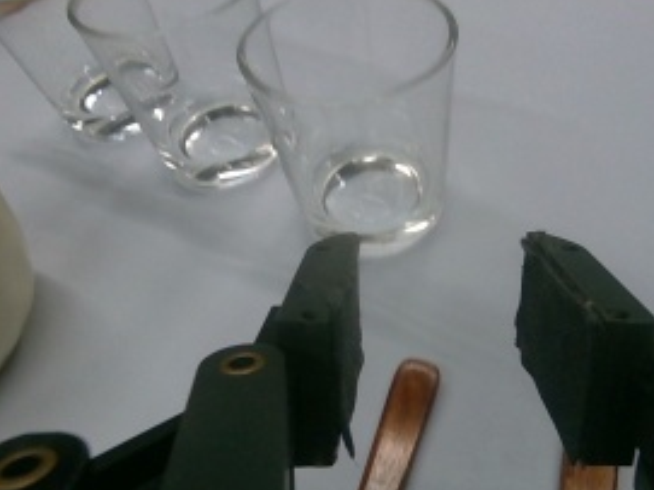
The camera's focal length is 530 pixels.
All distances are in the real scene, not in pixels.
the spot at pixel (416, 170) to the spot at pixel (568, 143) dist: 10.5 cm
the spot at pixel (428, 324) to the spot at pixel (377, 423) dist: 4.2 cm
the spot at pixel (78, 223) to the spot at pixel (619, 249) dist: 24.5 cm
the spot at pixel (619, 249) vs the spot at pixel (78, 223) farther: the spot at pixel (78, 223)
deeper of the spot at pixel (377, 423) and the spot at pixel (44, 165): the spot at pixel (44, 165)
